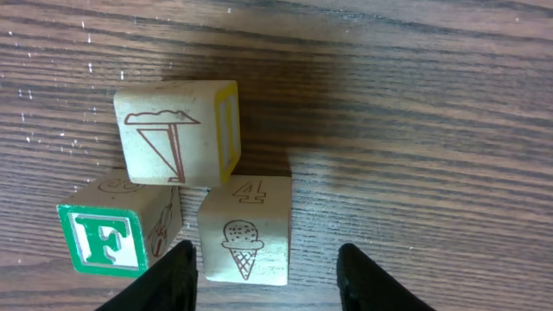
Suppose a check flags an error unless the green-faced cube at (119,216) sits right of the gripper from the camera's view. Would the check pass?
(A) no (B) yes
A
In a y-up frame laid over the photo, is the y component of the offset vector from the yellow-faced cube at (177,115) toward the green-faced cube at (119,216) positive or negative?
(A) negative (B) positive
A
